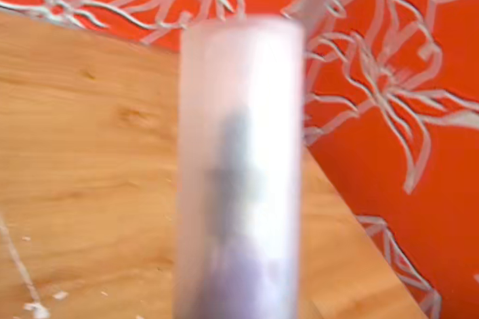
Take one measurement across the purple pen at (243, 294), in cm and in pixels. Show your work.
Actual size ≈ 1.4 cm
Opposite edges: (175, 293), (297, 295)
Size in pixels = √((297 − 175)² + (295 − 293)²) = 122 px
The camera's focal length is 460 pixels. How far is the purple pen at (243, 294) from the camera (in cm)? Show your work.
Depth = focal length × actual size / size in pixels = 460 × 1.4 / 122 = 5.3 cm
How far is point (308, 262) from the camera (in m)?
0.581
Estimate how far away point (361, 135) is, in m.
0.832
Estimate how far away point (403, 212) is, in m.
0.780
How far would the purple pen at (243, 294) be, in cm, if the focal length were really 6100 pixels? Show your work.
Depth = focal length × actual size / size in pixels = 6100 × 1.4 / 122 = 70.0 cm
